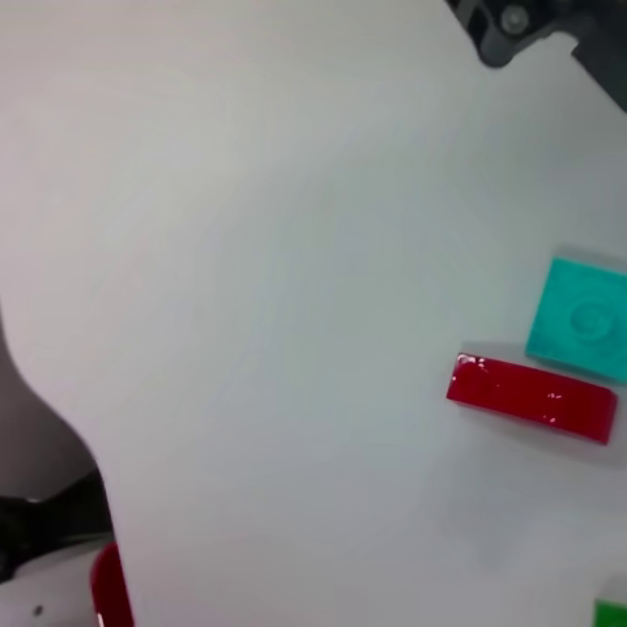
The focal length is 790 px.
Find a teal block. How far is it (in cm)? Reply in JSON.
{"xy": [591, 318], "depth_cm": 23.9}
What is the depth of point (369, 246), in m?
0.268
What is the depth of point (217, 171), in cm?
28.5
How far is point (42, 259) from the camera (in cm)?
28.8
